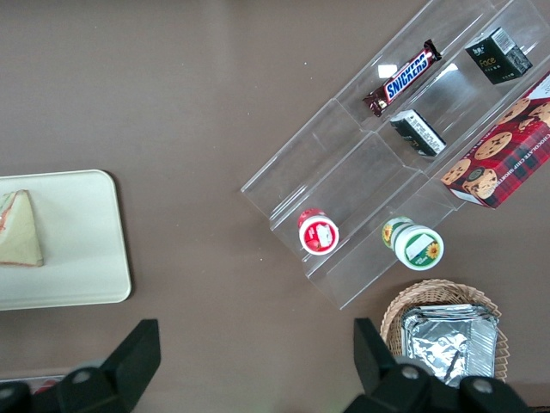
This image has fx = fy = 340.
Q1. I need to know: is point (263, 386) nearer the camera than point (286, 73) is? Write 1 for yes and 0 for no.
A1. 0

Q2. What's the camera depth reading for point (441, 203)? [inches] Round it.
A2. 21 inches

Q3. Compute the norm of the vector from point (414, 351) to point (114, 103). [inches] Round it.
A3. 26 inches

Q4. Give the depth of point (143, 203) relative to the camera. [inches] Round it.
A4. 24 inches

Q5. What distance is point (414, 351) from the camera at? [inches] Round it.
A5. 24 inches

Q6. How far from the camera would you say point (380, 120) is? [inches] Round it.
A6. 22 inches

